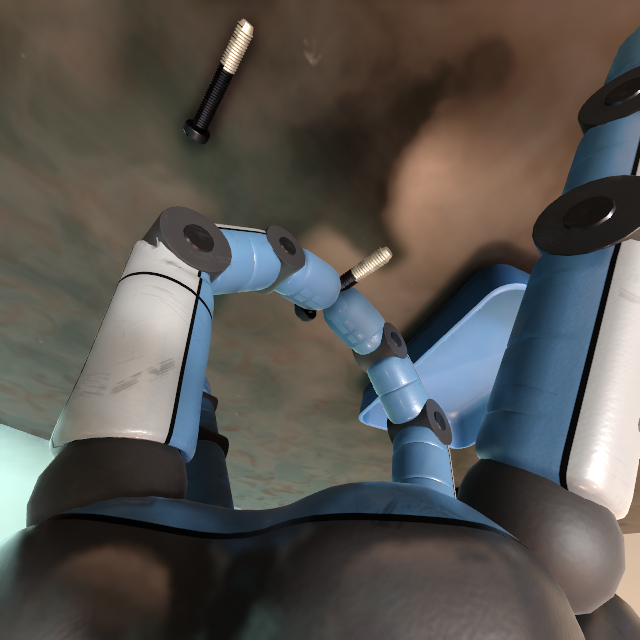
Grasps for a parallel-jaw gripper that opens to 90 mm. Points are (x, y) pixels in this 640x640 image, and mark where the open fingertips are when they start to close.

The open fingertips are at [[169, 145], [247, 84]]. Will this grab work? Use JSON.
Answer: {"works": false, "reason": "slips"}

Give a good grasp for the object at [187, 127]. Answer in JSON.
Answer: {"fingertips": [[182, 54], [254, 110]]}

